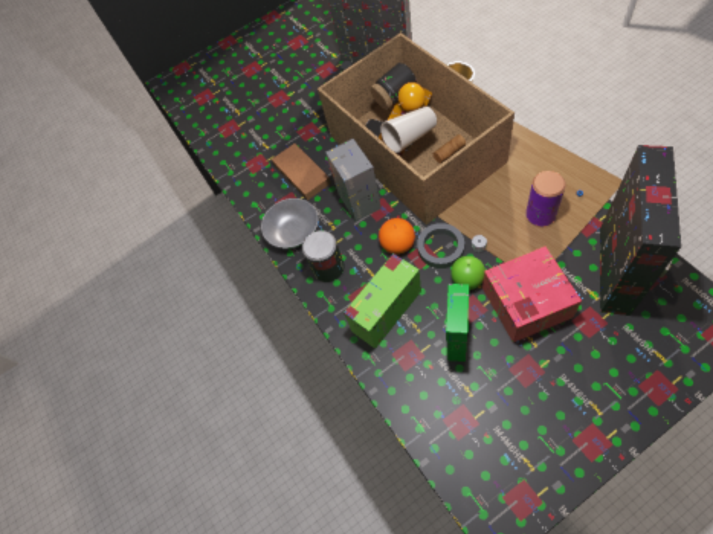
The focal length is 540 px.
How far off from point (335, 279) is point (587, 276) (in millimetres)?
538

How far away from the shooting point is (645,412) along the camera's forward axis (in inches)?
38.95

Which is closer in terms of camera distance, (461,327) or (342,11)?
(461,327)

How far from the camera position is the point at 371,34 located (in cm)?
142.9

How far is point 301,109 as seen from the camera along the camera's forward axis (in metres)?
1.481

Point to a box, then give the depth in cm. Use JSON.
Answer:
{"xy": [354, 179], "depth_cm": 114.8}

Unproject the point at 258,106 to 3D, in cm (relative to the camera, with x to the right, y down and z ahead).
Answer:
(-27.8, -45.9, 151.2)

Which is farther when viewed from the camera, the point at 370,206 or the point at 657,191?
the point at 370,206

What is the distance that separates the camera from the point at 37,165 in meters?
2.400

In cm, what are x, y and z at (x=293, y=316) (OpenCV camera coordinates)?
(-21.6, 17.1, 185.5)

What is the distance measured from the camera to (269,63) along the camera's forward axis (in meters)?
1.591

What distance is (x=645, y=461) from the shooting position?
1.489 meters

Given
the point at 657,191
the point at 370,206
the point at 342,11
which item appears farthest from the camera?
the point at 342,11

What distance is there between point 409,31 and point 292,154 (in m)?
0.467

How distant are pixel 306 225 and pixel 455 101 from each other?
1.549 ft

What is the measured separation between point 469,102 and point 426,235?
33.5cm

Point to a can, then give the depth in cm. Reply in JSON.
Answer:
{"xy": [545, 199], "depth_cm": 110.0}

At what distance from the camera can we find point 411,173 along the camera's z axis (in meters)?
1.119

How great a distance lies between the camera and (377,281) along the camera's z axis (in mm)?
1078
